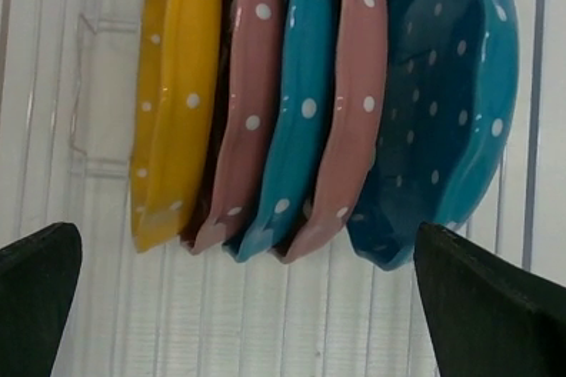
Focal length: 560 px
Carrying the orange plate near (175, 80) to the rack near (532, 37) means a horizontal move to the right in the frame.
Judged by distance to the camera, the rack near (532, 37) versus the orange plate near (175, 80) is farther.
